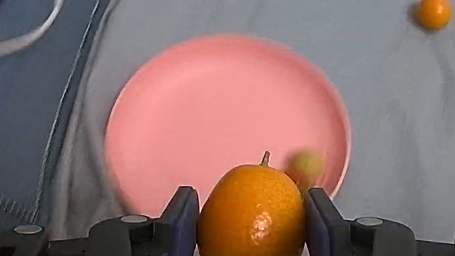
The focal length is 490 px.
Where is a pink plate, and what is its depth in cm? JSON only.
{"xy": [214, 102], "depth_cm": 43.3}
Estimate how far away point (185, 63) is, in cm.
44.7
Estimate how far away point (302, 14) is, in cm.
51.5
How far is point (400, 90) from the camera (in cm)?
46.1
